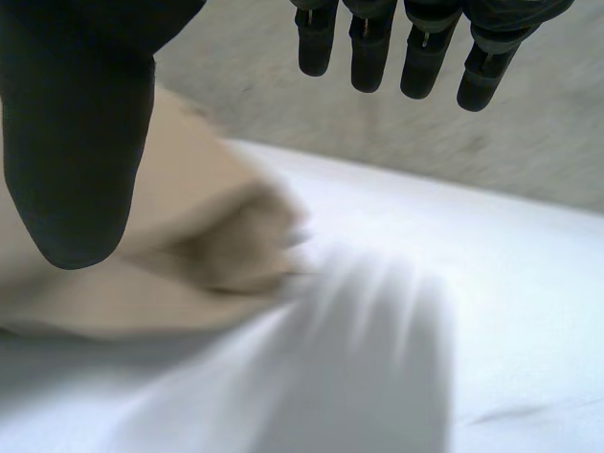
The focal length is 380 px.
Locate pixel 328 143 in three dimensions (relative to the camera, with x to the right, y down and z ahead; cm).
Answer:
(4.9, -15.3, 69.3)

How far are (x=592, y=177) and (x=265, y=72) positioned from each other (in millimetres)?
560

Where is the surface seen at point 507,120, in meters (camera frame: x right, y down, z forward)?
(0.315, -0.163, 0.574)

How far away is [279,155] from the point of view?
666 millimetres

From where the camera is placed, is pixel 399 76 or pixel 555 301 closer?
pixel 555 301

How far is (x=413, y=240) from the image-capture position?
1.164 ft

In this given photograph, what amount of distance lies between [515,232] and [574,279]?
109mm

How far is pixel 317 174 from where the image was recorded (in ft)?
1.808

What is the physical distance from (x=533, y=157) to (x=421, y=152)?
16.6 cm

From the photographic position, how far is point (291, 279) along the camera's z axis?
0.891 ft

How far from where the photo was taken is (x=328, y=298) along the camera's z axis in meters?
0.256

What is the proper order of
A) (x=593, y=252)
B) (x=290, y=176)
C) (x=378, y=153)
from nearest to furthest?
(x=593, y=252), (x=290, y=176), (x=378, y=153)

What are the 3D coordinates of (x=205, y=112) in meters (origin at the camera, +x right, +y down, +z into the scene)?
(-0.199, -0.234, 0.770)

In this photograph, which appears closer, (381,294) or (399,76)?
(381,294)

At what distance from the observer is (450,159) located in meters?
0.623

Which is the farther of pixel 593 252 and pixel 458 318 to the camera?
pixel 593 252

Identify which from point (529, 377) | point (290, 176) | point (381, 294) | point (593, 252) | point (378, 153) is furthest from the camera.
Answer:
point (378, 153)

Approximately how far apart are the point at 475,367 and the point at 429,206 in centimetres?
29.2

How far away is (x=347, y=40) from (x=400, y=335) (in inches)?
21.52

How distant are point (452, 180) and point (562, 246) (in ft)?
0.838

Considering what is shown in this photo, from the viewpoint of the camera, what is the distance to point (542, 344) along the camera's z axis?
0.228m

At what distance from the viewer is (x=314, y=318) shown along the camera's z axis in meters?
0.238

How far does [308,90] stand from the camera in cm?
67.7
